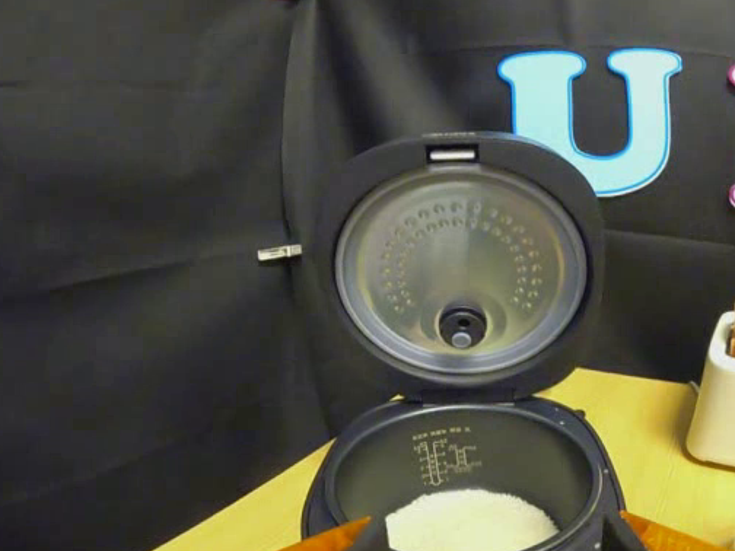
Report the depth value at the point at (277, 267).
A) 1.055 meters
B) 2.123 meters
A
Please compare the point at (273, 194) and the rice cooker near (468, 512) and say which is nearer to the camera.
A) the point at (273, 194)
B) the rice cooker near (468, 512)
B
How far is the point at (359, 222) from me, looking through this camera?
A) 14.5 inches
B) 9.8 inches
A
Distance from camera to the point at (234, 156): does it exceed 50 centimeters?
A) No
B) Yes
B
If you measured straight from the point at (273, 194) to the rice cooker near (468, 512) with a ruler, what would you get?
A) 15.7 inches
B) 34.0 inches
B
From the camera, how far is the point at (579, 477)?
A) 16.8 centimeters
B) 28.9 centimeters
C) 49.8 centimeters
B
